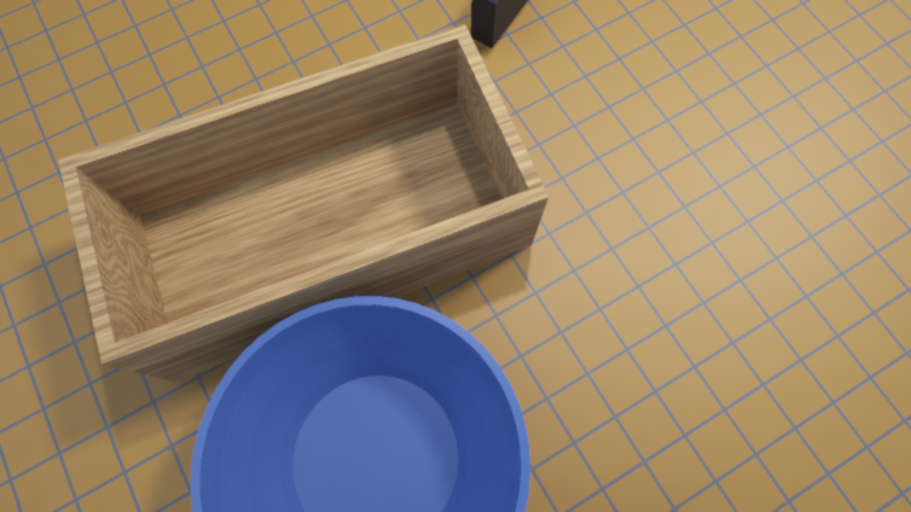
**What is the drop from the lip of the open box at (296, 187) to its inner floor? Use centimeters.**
6.0

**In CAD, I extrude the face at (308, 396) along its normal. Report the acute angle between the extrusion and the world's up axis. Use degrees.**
55

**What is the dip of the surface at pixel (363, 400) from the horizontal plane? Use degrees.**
0

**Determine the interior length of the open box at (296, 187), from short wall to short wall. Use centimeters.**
19.2

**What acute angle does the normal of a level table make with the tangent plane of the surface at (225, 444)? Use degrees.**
26

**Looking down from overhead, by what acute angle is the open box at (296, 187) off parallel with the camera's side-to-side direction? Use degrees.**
22

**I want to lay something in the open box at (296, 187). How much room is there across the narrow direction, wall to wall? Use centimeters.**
8.9

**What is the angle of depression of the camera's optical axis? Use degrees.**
72

